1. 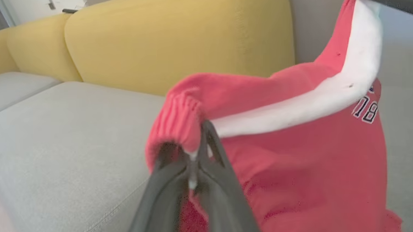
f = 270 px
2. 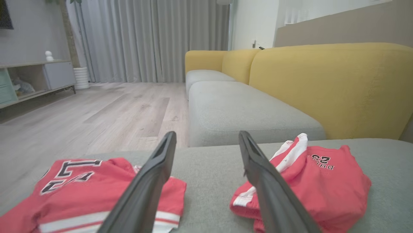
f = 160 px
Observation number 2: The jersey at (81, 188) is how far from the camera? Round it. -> 20 centimetres
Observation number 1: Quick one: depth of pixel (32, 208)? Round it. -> 59 centimetres
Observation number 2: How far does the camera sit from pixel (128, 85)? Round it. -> 311 centimetres
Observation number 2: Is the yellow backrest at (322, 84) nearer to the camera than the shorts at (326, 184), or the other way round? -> The shorts
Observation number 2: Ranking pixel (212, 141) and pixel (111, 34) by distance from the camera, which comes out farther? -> Pixel (111, 34)
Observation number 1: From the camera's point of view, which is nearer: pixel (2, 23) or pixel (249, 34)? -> Pixel (249, 34)
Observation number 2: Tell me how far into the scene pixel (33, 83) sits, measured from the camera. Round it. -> 181 centimetres
